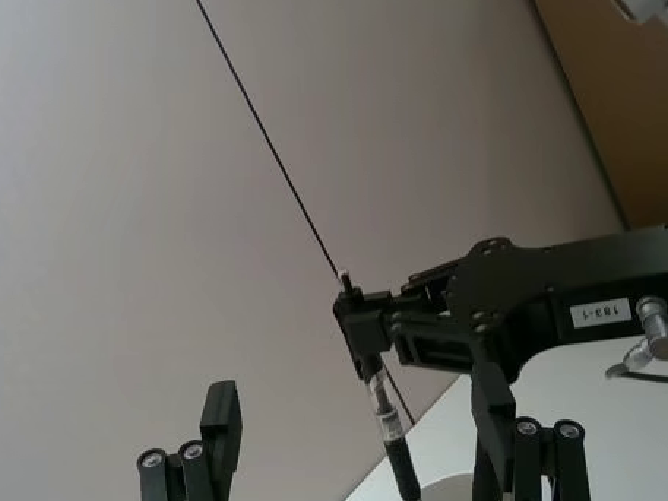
Estimate depth: the spot at 73,383. Report lengths in centimetres. 45.5 cm
how far between the spot at 139,225 and the spot at 354,70
Report lengths in centimetres. 31.7 cm
Tell me how far it is between the spot at 40,50 and the spot at 524,117. Report lengths in centimetres. 65.2 cm
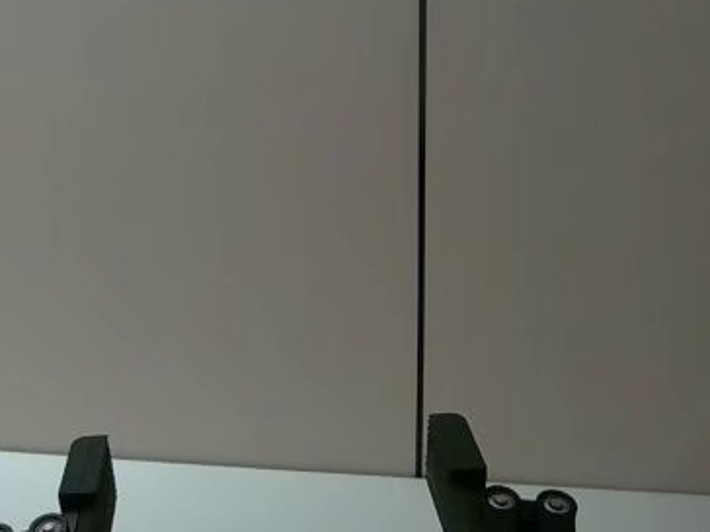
Estimate depth: the spot at 529,162. Report lengths in centimetres. 45.8 cm
how far between the spot at 597,377 and the spot at 84,312
Report lengths in centimetres. 33.9 cm
Tell me how far it is between the spot at 435,293 and the spot at 529,162. Report lengths in centimetres. 9.9 cm
